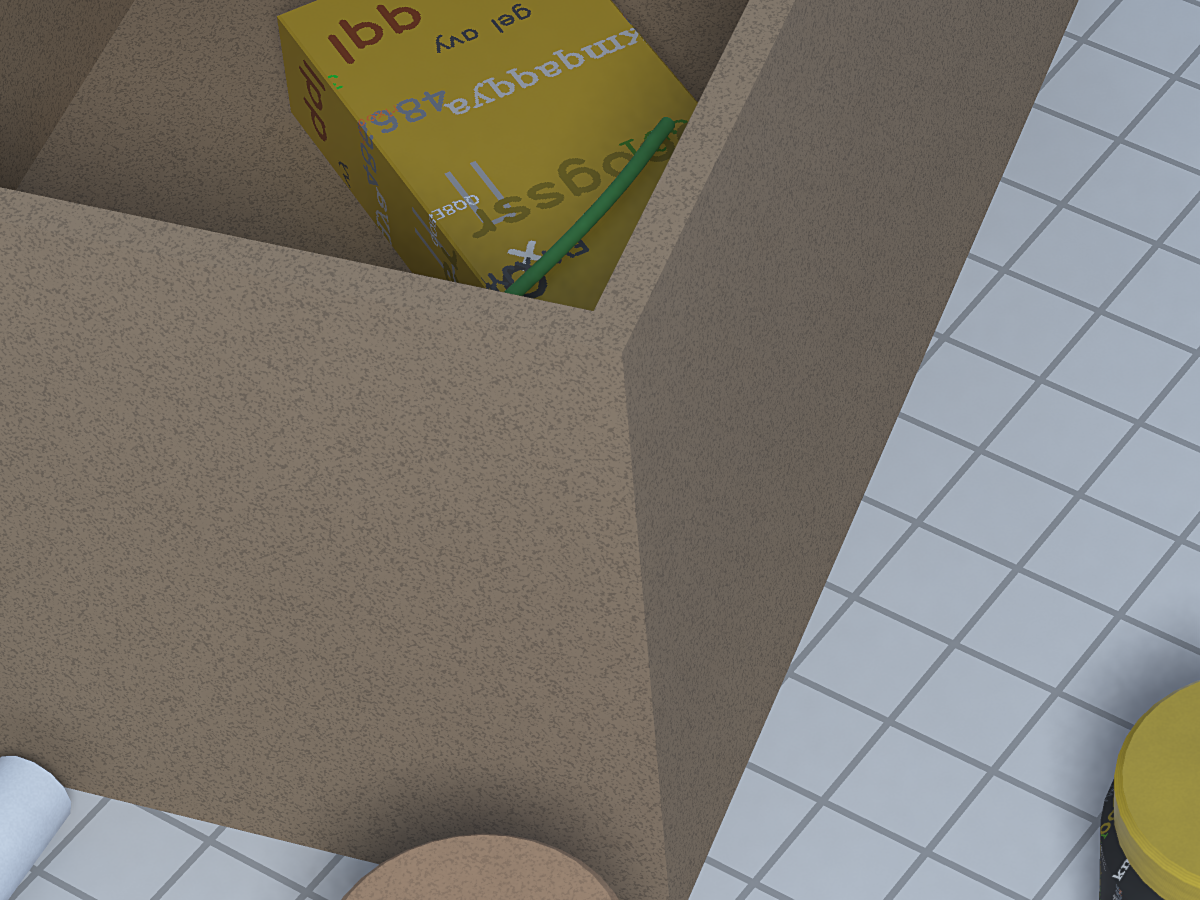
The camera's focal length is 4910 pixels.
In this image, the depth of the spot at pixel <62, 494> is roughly 1.26 m.
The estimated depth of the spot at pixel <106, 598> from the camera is 1.28 m.
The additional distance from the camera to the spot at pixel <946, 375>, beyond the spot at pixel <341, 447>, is 0.23 m.
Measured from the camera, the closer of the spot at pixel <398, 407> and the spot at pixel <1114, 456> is the spot at pixel <398, 407>.
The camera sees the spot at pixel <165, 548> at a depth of 1.26 m.
